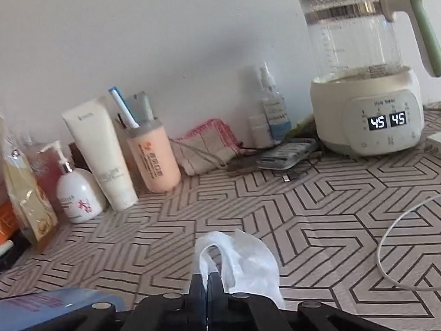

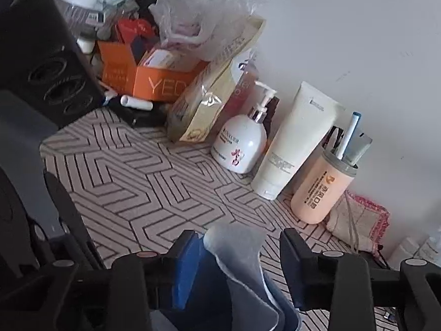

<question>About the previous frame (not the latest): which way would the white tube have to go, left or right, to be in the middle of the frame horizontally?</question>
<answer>Right.</answer>
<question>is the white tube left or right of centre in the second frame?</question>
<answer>Right.</answer>
